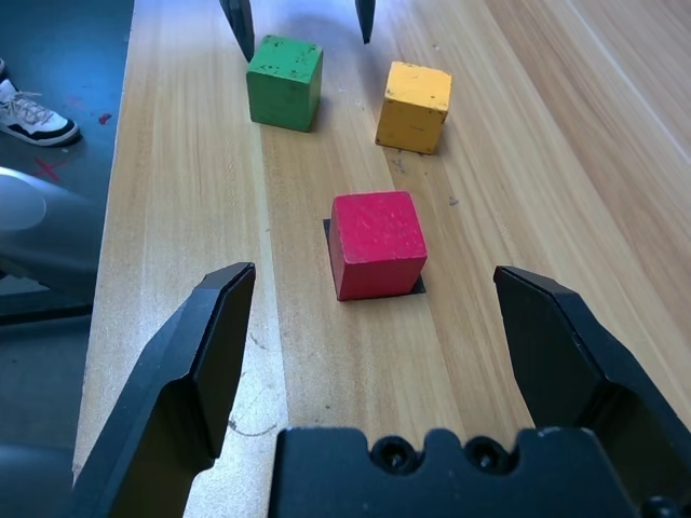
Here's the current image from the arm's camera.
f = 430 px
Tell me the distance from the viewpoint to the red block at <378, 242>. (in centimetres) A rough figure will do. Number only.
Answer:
20
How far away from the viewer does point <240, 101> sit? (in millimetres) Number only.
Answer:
300
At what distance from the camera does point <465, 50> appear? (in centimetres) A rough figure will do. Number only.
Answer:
36
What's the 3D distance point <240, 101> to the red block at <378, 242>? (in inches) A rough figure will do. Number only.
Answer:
7
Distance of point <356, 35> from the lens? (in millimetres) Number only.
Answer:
353
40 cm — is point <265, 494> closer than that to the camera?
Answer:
yes
